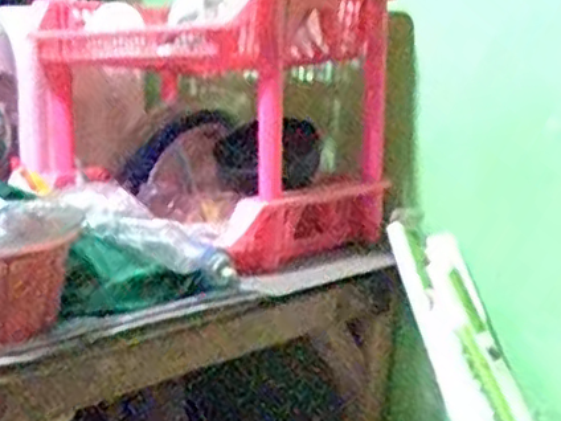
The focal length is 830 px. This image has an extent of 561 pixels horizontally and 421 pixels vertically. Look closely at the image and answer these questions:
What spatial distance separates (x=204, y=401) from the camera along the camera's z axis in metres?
0.982

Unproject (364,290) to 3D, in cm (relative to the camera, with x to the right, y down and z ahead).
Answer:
(11.3, 10.7, 111.6)

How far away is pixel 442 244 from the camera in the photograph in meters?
1.140

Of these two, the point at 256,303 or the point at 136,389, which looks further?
the point at 256,303

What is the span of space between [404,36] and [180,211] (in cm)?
39.1

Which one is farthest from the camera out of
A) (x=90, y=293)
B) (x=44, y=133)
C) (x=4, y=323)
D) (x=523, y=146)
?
(x=44, y=133)

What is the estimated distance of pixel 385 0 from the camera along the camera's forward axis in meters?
1.119

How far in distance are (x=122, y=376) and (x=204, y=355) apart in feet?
0.403

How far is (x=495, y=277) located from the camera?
3.760ft

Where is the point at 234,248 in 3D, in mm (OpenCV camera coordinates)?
(-56, 46, 1008)

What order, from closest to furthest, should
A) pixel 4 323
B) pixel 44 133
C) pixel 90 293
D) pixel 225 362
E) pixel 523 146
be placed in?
pixel 4 323, pixel 90 293, pixel 225 362, pixel 523 146, pixel 44 133

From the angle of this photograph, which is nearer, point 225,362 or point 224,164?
point 225,362

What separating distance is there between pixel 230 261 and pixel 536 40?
1.596 ft

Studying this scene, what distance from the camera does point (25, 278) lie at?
0.775 metres

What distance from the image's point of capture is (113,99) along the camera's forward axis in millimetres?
1284

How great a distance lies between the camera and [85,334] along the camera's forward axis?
79.6cm

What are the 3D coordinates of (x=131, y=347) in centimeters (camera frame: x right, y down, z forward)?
(-15.4, 14.2, 85.2)

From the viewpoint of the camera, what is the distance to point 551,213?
1.090 meters

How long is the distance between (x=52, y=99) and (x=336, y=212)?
46.0cm

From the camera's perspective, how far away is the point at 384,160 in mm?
1182

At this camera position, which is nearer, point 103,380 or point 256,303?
point 103,380

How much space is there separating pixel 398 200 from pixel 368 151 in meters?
0.085

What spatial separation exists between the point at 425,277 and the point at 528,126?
0.239 m
